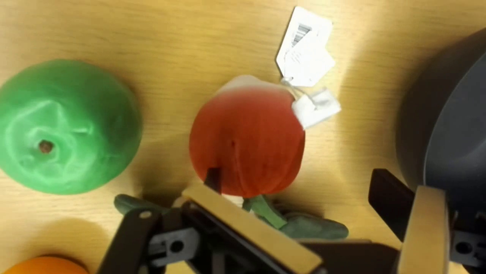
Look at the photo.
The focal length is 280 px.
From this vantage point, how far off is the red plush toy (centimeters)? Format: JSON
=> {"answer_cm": 15.5}
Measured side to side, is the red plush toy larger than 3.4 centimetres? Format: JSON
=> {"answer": true}
